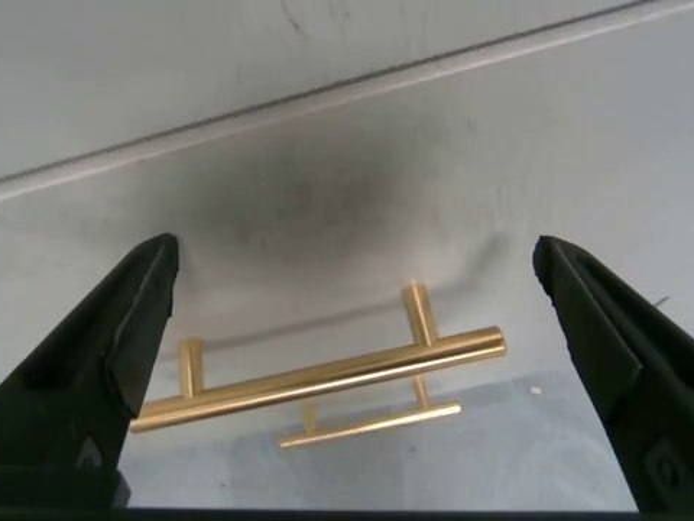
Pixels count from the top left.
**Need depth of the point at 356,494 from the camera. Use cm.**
60.0

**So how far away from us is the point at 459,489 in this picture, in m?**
0.579

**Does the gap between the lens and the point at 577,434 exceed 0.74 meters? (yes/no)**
no

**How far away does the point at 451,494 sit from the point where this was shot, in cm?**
57.9

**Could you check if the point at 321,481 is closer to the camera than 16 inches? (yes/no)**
no

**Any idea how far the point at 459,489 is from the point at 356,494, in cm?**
12.7

